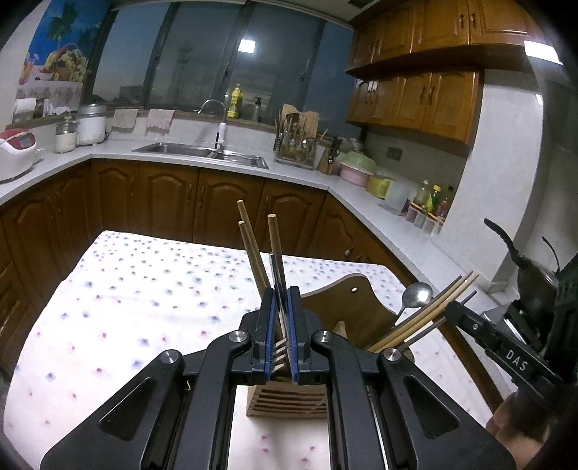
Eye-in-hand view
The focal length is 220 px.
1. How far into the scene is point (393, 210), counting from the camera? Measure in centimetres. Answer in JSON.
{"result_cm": 106}
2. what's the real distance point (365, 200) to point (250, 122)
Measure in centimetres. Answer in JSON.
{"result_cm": 98}
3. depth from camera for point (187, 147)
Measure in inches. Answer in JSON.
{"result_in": 55}
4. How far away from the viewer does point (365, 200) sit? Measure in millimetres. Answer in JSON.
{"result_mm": 1162}
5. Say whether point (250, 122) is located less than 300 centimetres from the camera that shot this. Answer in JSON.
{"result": true}
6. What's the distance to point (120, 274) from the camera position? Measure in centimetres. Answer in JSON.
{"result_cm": 34}
